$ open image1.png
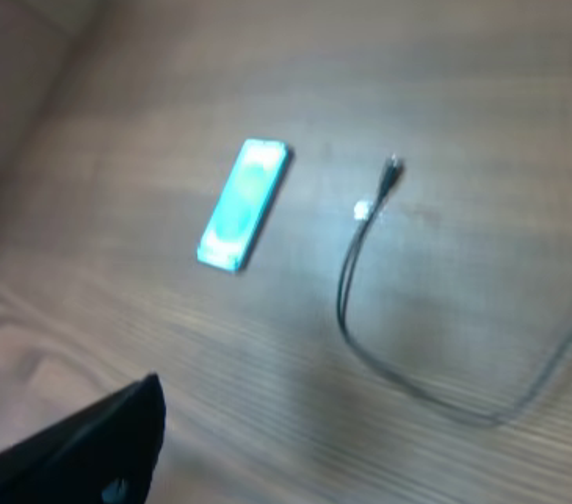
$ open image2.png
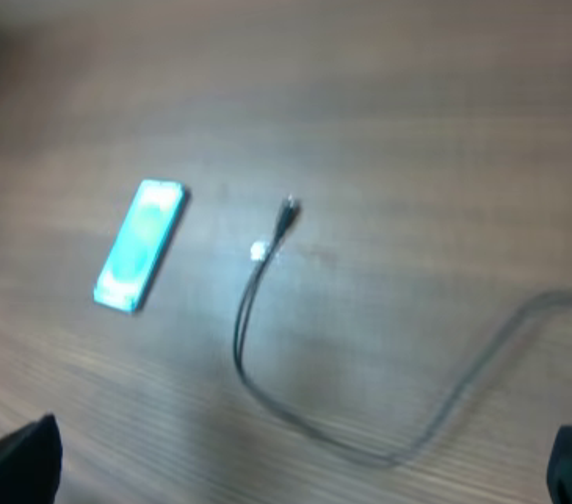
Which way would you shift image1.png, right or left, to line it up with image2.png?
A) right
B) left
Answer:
B
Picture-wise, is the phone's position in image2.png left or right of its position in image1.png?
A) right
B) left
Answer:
B
